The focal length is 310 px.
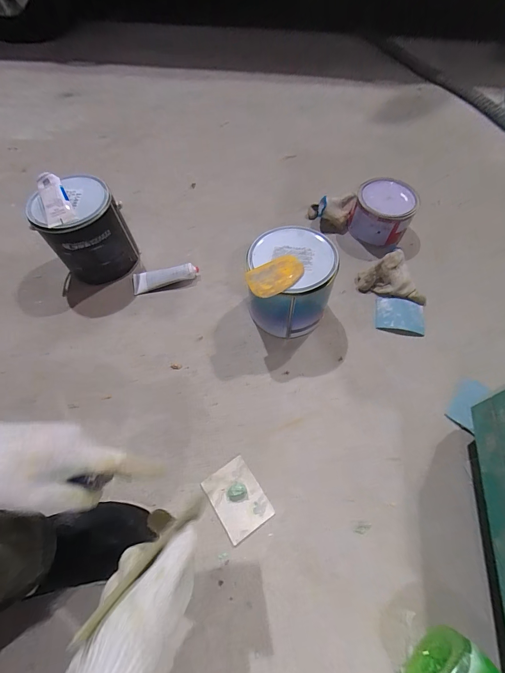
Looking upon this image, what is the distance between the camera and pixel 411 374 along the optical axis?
1.873ft

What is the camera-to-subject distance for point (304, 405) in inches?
21.54

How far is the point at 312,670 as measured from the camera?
38.4cm

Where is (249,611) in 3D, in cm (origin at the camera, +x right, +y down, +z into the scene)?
(-0.4, 36.9, 41.2)

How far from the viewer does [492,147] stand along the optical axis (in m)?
0.91

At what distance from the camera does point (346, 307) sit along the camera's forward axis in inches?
25.55

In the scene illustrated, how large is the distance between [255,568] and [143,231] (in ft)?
2.33

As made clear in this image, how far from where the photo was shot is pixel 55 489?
29.1 cm

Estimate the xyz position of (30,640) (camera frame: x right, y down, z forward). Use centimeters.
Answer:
(-29.2, 40.0, 40.5)

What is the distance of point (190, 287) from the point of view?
678mm

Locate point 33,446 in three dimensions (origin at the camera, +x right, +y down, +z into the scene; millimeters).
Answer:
(-204, 103, 287)

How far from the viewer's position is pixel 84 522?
43.4 centimetres

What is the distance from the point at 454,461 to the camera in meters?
0.49

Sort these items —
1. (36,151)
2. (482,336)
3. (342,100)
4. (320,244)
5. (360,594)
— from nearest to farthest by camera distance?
(360,594)
(320,244)
(482,336)
(36,151)
(342,100)

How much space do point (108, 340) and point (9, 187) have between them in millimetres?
647

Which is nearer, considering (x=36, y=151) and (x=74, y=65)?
(x=36, y=151)

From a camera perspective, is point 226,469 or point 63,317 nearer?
point 226,469

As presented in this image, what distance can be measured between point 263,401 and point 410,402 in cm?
26.2

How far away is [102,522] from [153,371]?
0.25 metres

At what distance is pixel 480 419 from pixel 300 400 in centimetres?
26.5

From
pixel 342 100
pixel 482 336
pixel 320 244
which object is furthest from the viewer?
pixel 342 100

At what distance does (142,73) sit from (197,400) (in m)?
1.11

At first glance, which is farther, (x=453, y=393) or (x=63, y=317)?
(x=63, y=317)
